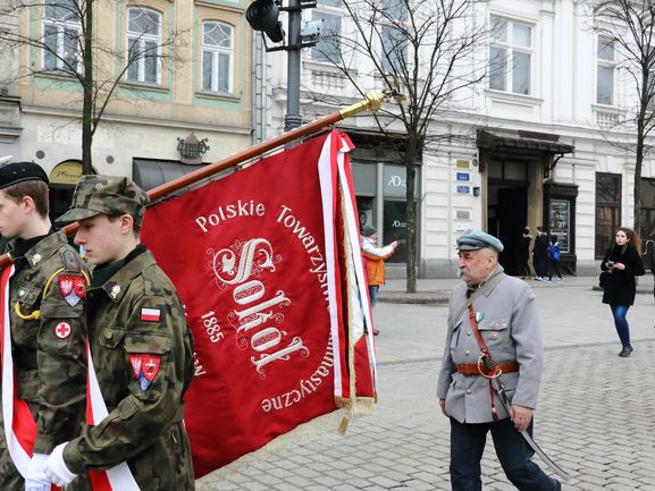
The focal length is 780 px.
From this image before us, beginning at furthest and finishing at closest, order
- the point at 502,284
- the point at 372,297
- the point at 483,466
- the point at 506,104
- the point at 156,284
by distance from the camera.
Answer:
the point at 506,104, the point at 372,297, the point at 483,466, the point at 502,284, the point at 156,284

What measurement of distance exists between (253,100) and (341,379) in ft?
65.6

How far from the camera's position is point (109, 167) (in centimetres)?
2029

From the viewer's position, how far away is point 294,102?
8.44m

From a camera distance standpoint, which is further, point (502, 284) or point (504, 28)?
point (504, 28)

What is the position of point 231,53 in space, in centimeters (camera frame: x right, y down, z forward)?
(-281, -558, 2272)

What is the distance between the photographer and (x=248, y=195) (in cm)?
358

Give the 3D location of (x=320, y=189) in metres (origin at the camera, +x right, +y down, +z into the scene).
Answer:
(-0.03, -0.26, 3.69)

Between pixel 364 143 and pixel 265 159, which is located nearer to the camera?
pixel 265 159

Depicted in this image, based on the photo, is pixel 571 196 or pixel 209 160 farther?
pixel 571 196

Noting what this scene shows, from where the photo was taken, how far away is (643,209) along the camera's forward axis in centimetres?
3183

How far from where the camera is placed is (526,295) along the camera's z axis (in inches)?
166

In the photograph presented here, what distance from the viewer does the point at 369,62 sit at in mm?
24864

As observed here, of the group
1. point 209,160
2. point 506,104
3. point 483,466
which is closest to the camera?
point 483,466

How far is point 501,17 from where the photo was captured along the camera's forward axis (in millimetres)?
27898

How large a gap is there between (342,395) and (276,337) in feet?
1.32

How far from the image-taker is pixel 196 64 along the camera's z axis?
22.0 meters

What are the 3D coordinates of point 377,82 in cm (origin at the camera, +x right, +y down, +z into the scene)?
(158, -518, 2477)

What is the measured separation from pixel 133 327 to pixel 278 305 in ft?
3.73

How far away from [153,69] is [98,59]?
180 cm

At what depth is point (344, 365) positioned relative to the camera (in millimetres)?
3594

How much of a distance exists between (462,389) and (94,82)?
14.6m

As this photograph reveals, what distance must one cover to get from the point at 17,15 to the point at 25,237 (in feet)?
57.9
